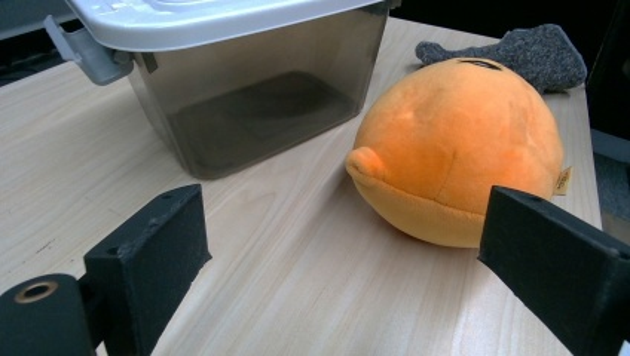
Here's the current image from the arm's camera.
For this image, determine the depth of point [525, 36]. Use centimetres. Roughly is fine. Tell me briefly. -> From the lens, point [525, 36] is about 39 cm away.
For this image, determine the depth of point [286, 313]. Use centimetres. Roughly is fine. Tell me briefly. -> From the lens, point [286, 313] is about 19 cm away.
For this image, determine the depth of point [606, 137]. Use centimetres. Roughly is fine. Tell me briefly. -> From the lens, point [606, 137] is about 116 cm away.
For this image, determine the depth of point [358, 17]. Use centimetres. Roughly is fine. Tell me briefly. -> From the lens, point [358, 17] is about 24 cm away.
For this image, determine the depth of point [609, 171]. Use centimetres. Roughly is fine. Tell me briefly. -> From the lens, point [609, 171] is about 127 cm away.
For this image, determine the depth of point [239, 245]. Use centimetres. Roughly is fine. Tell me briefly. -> From the lens, point [239, 245] is about 23 cm away.
